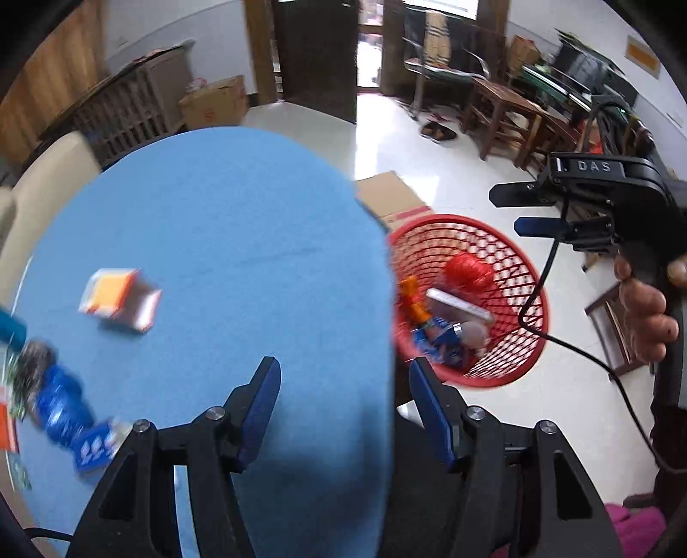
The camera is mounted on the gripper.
* **the orange-and-white carton at 117,298 distance to camera:** 17.3 cm
* **the spot at pixel 399,167 distance to camera:** 128.5 cm
* **the spot at pixel 409,86 z distance from camera:** 174.3 cm
* **Euclidean the blue bench at 223,231–the red basket at 521,279:** 40.9 cm
* **distance from camera to the blue bench at 223,231:** 27.4 cm
* **the spot at pixel 286,214 minus the spot at pixel 193,459 depth:** 23.3 cm
* **real distance the orange-and-white carton at 117,298 to the spot at pixel 557,234:** 41.4 cm
* **camera depth of the red basket at 521,279:** 32.7 cm
